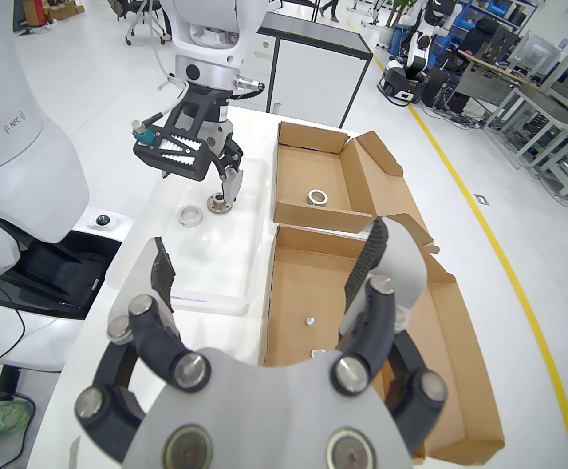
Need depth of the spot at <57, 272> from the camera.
~698 mm
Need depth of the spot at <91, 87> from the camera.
~2020 mm
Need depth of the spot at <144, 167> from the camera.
~1517 mm
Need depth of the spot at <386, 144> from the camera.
~2192 mm
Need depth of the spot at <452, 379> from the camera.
~377 mm
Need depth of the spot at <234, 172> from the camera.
~317 mm
